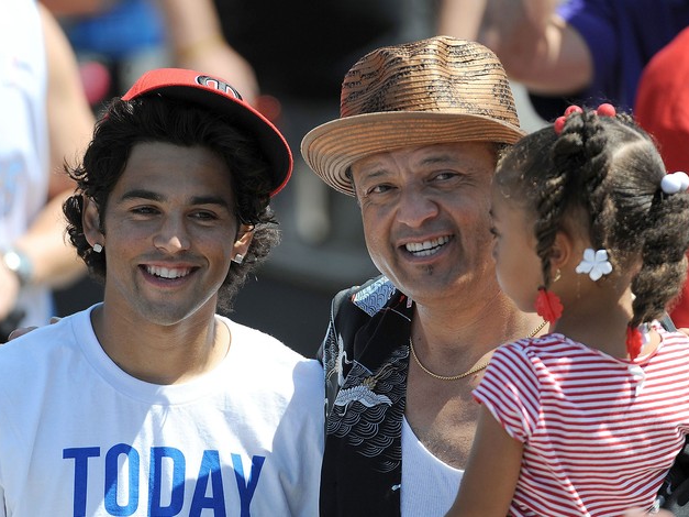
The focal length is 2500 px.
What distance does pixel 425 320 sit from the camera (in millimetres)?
5636

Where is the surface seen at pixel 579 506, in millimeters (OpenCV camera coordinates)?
(407, 429, 4331)

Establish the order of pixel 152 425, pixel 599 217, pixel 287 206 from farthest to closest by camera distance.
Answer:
1. pixel 287 206
2. pixel 152 425
3. pixel 599 217

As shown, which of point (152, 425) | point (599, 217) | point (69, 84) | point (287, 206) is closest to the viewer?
point (599, 217)

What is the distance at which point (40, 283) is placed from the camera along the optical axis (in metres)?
7.27

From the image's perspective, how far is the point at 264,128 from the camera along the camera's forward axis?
5661 mm

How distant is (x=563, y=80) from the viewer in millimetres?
8161

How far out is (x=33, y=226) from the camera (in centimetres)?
753

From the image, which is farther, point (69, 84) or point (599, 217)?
point (69, 84)

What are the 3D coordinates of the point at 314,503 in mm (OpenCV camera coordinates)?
(-64, 531, 5430)

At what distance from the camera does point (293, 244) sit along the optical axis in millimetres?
14486

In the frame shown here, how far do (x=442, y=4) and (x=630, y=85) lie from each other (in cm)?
71

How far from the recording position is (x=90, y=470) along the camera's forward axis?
16.8 feet

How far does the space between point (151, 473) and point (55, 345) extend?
0.37 metres

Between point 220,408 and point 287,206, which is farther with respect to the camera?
point 287,206

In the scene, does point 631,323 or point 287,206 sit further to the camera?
point 287,206

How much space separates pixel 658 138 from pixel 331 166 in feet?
2.63

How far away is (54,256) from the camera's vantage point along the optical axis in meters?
7.36

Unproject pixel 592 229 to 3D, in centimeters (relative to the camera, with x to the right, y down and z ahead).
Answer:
(42, -5, 419)

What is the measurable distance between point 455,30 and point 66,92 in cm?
124

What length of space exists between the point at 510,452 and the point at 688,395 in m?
0.35

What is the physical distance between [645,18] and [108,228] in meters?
2.82

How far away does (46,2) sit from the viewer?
9.88 metres
